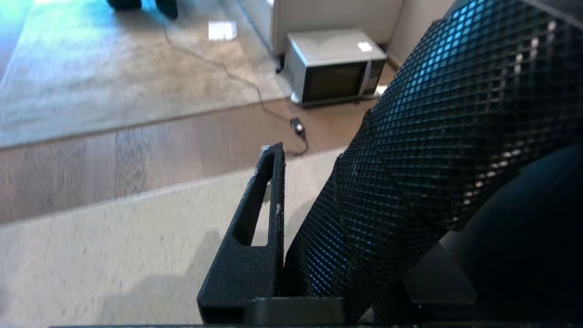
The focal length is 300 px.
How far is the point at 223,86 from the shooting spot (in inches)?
73.08

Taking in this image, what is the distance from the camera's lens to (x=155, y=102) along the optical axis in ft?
5.70

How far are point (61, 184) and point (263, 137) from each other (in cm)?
97.2

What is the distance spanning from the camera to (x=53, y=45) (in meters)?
2.06

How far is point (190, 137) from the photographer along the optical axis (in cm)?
157.2

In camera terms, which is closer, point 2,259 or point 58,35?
point 2,259

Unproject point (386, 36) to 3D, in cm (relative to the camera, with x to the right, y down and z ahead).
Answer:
(63.4, -86.8, 193.7)

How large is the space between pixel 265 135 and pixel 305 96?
0.32 metres

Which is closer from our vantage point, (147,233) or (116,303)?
(116,303)

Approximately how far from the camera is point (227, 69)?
1982mm

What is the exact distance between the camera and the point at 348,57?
1575mm

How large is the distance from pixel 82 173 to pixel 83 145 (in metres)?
0.20

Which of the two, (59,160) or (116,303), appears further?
(59,160)

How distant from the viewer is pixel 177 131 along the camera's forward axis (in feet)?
5.22

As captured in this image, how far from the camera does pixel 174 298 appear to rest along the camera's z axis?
0.24 meters

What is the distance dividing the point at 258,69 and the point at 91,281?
6.230 feet

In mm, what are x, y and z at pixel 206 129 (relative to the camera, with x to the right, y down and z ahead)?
(-469, -209, 1616)
